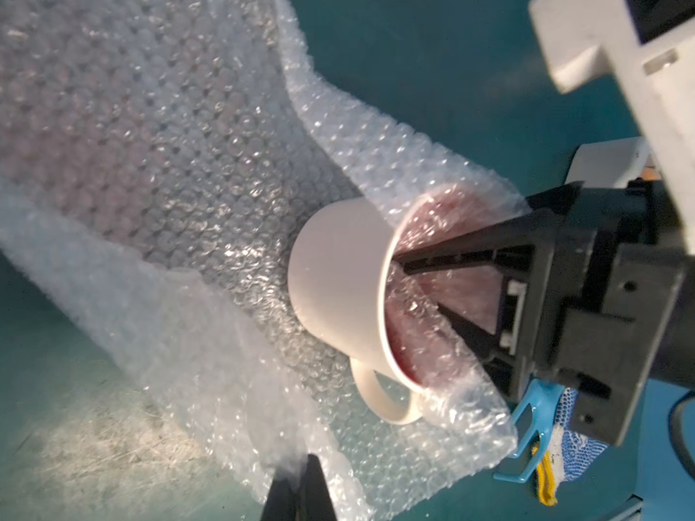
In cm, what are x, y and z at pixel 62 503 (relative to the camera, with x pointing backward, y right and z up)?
(-13.1, -13.2, -10.5)

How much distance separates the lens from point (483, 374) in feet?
0.467

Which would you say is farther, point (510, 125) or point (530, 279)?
point (510, 125)

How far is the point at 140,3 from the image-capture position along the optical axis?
124 mm

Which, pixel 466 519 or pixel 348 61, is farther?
pixel 466 519

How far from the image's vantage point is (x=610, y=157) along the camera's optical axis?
33.2 centimetres

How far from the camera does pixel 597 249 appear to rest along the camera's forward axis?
12.4 centimetres

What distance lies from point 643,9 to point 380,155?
8.1 centimetres

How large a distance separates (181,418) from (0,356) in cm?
8.1

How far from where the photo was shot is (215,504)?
0.574 ft

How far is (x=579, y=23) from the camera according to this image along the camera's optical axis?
0.098 m

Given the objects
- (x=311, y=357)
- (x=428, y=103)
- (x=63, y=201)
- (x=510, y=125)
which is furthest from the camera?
(x=510, y=125)

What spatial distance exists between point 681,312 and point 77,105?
0.215 meters

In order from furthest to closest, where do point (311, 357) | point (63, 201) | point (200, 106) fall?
point (311, 357) → point (200, 106) → point (63, 201)

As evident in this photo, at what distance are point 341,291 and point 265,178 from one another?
69 mm

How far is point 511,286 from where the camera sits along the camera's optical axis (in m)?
0.132

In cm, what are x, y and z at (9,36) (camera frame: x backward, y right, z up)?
(-10.1, -12.1, 7.6)

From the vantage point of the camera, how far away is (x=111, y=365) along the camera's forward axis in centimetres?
13.8

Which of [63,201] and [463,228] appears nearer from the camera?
[63,201]

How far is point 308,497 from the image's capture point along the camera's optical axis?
2.97 inches

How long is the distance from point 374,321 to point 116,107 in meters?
0.133

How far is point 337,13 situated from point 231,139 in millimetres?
101

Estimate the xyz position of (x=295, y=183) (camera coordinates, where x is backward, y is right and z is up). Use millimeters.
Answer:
(-173, -29, 39)
